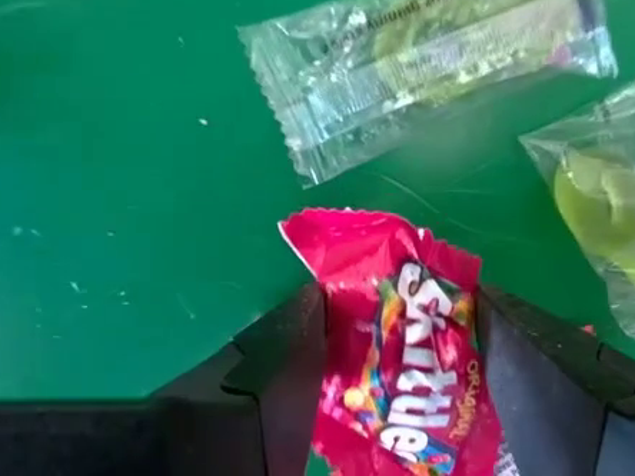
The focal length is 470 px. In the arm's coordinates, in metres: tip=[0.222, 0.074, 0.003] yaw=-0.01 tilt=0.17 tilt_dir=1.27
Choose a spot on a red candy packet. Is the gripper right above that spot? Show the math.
Red candy packet: pixel (391, 355)
Going straight down, the gripper lands at: (403, 304)
Gap right in the image ≈ -0.004 m
Gap up in the image ≈ -0.007 m
Image right, in the arm's axes = (cos(yaw), sin(yaw)) = (cos(-0.01), sin(-0.01)) = (1.000, -0.010)
Image up, in the arm's axes = (-sin(yaw), cos(yaw)) = (0.010, 1.000)
Move = gap right × image right + gap up × image up = -0.004 × (1.000, -0.010) + (-0.007) × (0.010, 1.000) = (-0.004, -0.007) m
Target = tip + move = (0.222, 0.074) + (-0.004, -0.007) = (0.218, 0.067) m
Length of the move = √((-0.004)² + (-0.007)²) = 0.008 m
Lined up (within 0.02 m)? 0.008 < 0.02, so yes
